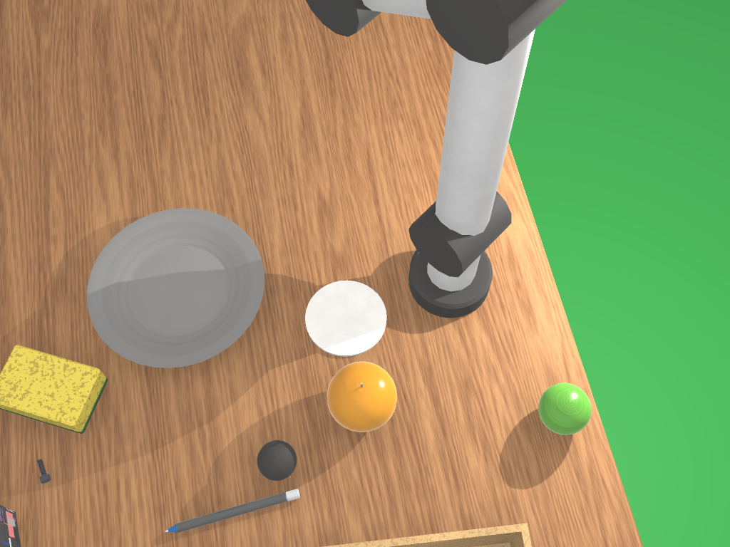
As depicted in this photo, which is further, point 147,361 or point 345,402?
point 147,361

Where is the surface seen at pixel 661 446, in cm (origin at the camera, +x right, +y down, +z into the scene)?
(60.2, 35.3, 167.0)

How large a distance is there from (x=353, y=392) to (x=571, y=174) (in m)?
1.26

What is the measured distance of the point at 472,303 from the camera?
955 millimetres

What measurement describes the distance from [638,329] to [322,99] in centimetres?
99.4

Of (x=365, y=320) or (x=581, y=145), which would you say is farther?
(x=581, y=145)

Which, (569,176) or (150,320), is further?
(569,176)

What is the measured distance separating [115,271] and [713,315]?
1.34 meters

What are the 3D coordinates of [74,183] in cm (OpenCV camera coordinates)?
(-37.8, -11.7, 106.8)

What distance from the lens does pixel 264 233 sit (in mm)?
1034

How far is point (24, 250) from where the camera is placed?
102.5 cm

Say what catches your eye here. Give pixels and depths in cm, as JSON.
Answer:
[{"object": "coaster", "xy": [346, 318], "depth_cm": 97.8}, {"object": "ball", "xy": [564, 409], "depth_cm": 87.5}]

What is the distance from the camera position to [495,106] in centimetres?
65.4

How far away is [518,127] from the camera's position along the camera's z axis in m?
2.02

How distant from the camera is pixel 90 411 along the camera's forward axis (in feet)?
3.02

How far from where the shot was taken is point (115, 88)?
1136 millimetres

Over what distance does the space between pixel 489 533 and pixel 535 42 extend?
1625 mm

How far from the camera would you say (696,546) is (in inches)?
62.35
